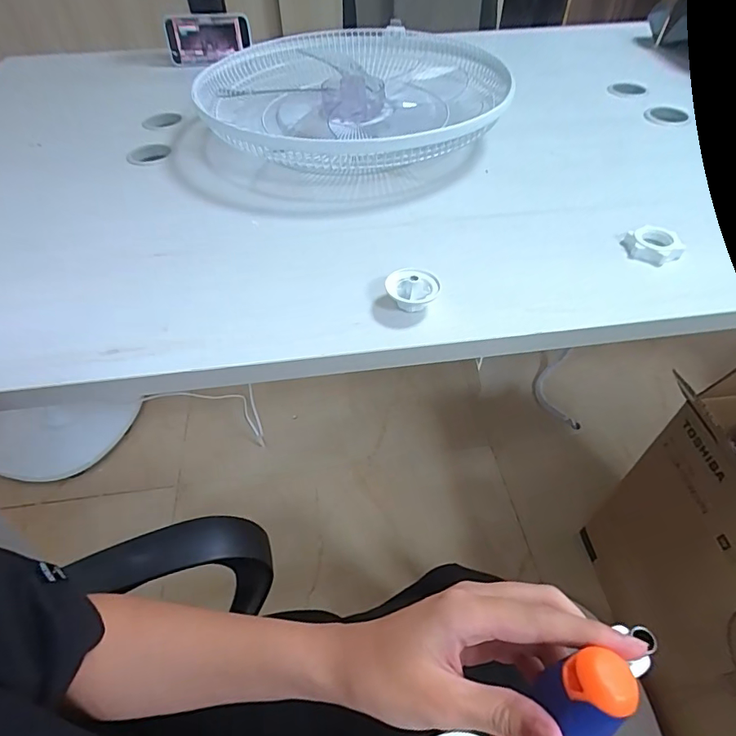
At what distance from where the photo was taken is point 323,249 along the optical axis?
0.507 metres

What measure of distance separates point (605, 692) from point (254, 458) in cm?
106.7

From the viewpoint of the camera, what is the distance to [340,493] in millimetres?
1130

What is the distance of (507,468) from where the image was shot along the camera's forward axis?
1.118 meters

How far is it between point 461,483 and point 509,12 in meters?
1.651

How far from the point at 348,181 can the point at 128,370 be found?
36.6 centimetres

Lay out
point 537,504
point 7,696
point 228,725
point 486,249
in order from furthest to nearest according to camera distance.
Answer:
point 537,504 > point 486,249 > point 228,725 > point 7,696

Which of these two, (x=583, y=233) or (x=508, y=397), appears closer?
(x=583, y=233)

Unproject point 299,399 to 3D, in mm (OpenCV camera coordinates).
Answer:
(-197, 90, 1320)

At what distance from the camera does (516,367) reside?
4.304ft

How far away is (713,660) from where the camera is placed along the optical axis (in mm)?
662

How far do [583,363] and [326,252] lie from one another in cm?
98.9

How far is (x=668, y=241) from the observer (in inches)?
18.68

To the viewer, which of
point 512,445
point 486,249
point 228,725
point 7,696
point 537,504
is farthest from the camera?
point 512,445

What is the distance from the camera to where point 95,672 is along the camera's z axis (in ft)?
1.002

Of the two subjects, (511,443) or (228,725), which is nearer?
(228,725)

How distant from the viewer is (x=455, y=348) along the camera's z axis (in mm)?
415

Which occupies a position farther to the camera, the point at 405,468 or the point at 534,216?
the point at 405,468

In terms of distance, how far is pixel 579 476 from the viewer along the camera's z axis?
1082 mm

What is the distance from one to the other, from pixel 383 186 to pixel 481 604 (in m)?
0.508

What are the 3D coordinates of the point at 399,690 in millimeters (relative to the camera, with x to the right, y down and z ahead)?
(16, 168, 240)

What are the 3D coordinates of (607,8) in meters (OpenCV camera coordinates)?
(0.785, -1.178, 1.511)

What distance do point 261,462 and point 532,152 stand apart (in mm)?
913
